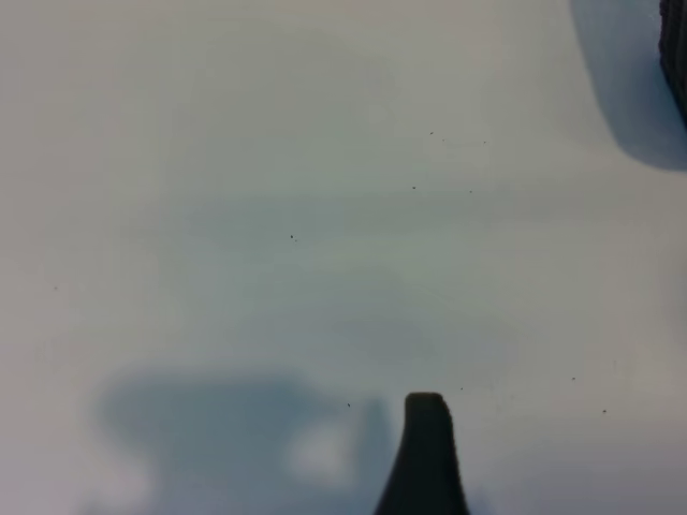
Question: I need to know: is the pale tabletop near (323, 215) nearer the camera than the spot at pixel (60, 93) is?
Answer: yes

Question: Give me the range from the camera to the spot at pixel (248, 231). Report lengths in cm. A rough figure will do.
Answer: Somewhere near 36 cm.

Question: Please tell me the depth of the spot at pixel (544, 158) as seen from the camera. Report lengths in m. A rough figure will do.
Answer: Looks like 0.38 m.

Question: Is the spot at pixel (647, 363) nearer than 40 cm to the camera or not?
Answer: yes

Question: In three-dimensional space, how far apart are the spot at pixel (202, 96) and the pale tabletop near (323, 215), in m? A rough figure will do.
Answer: Approximately 0.14 m.

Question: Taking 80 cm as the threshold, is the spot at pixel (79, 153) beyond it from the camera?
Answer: no

